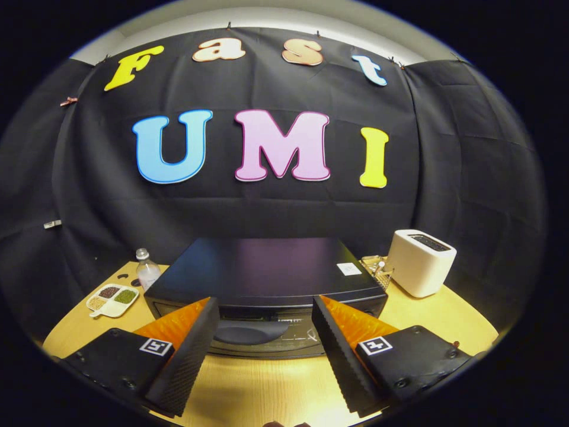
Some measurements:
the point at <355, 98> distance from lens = 692 mm
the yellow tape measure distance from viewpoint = not found
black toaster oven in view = yes
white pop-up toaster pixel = <421, 261>
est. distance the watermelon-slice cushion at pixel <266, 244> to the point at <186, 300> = not in view
